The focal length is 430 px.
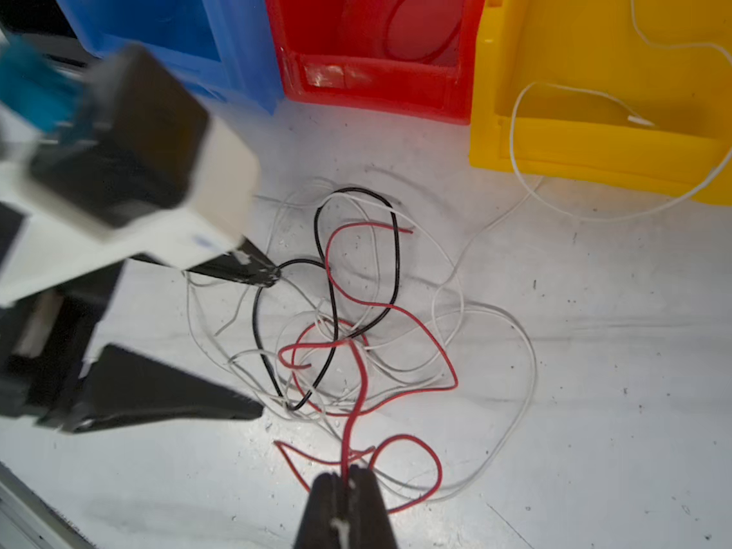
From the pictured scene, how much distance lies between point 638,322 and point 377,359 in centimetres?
14.3

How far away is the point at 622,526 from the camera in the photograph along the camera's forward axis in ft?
0.759

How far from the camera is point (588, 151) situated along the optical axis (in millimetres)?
210

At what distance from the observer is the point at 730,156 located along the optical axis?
0.616ft

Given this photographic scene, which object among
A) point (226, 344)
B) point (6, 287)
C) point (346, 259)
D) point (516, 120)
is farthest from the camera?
point (226, 344)

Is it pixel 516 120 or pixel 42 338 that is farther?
pixel 516 120

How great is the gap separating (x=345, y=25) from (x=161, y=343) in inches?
10.12

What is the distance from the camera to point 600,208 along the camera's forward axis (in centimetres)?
24.2

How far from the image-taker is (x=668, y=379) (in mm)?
229

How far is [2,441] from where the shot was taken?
1.223 feet

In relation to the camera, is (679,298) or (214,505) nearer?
(679,298)

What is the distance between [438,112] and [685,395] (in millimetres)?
184

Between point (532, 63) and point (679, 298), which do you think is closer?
point (679, 298)

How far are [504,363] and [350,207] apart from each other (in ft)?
0.425

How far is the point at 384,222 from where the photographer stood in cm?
27.8

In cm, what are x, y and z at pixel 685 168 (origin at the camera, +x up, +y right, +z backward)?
(4.5, 14.2, -19.9)

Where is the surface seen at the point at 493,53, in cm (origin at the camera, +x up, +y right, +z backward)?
(9.2, 5.6, -19.1)

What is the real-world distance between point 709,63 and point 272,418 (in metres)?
0.316

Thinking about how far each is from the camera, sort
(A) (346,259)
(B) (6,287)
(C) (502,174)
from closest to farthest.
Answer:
(B) (6,287) → (C) (502,174) → (A) (346,259)

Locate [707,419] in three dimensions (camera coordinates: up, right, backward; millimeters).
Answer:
(-65, 165, -223)

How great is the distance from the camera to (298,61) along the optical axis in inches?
9.94

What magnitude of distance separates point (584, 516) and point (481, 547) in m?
0.056

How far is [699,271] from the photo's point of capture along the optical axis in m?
0.227
